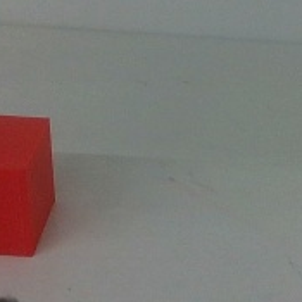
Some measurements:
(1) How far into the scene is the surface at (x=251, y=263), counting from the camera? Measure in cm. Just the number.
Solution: 39.1
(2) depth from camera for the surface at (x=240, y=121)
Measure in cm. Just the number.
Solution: 51.5
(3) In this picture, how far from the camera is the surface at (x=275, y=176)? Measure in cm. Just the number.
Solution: 45.8
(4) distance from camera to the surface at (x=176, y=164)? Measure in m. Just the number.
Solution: 0.467
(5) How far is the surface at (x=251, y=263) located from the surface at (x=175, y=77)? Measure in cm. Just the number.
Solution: 20.6
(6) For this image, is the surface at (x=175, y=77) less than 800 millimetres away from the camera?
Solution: yep
